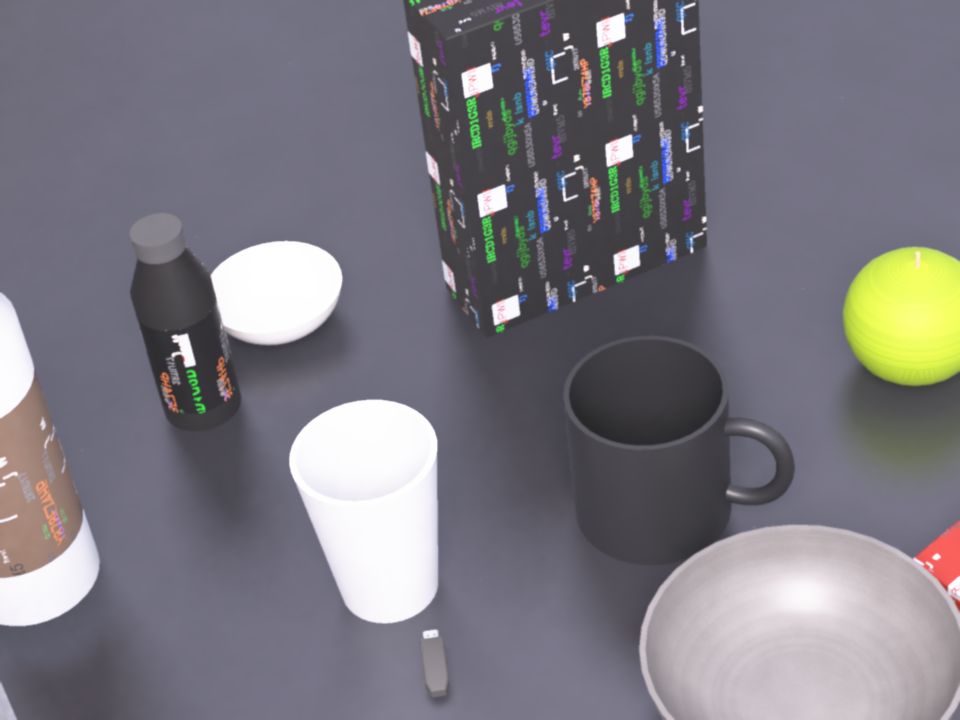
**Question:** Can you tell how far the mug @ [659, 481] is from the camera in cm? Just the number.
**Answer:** 106.9

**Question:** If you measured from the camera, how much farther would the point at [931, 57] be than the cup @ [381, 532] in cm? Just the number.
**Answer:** 39.3

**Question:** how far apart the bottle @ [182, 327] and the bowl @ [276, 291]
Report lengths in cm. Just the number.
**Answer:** 14.7

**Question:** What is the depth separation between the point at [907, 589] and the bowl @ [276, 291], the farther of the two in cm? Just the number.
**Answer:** 27.2

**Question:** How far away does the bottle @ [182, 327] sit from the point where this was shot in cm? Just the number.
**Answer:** 117.4

